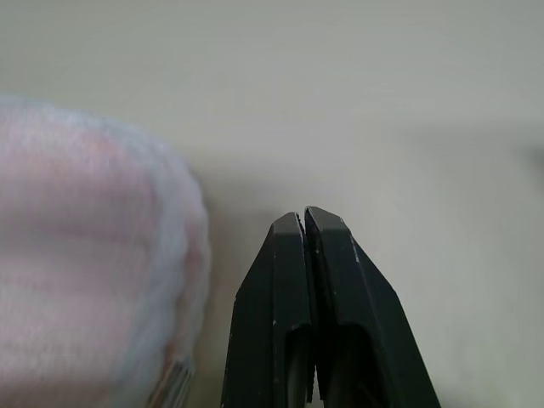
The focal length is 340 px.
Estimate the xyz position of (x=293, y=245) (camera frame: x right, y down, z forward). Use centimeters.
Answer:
(0.5, 0.9, 7.4)

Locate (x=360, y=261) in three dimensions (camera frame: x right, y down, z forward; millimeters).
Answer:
(19, 12, 68)

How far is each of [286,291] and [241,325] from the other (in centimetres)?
1.0

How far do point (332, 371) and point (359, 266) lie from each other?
21mm

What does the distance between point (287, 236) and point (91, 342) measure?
4.8 centimetres

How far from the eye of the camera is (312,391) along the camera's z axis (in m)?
0.071

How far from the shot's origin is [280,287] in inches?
2.51

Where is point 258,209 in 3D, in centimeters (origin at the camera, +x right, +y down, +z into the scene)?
(-0.3, 0.3, 11.6)

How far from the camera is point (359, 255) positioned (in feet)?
0.229

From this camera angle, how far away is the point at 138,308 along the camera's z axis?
0.076m

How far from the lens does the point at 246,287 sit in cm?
6.6

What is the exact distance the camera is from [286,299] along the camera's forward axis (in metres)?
0.062

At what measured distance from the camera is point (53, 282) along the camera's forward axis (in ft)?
0.245

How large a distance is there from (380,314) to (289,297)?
0.055ft

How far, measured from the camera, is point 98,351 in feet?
0.227

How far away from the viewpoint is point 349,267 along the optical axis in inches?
2.62
